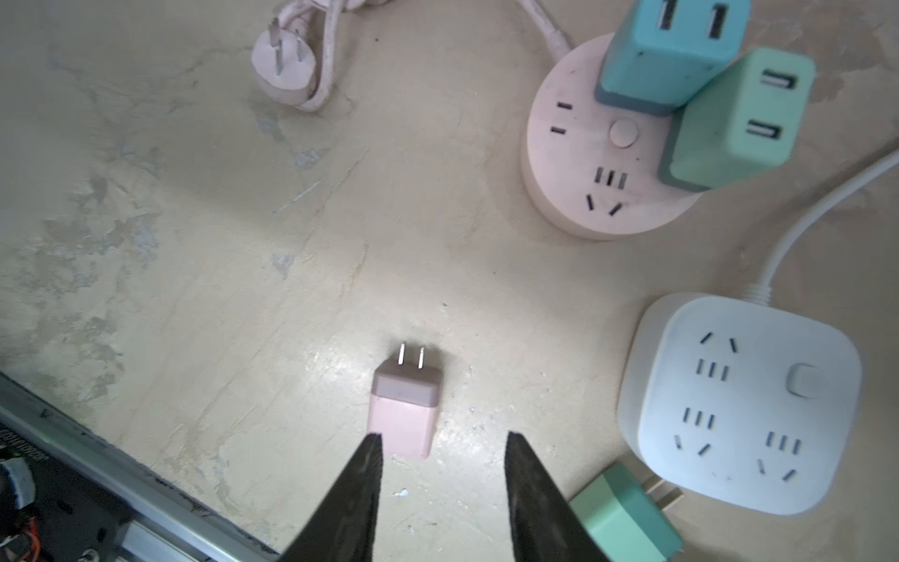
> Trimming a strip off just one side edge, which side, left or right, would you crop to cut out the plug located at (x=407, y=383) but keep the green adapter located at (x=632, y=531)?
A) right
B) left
B
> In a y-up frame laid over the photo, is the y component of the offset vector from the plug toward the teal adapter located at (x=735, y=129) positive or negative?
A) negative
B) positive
B
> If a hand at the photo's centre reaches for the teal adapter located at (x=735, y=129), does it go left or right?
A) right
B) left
A
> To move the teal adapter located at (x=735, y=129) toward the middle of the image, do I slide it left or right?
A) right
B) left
B
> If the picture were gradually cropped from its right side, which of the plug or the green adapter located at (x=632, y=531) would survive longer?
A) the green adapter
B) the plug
B
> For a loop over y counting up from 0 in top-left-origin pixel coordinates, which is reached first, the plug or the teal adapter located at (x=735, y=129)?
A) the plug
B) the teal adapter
B
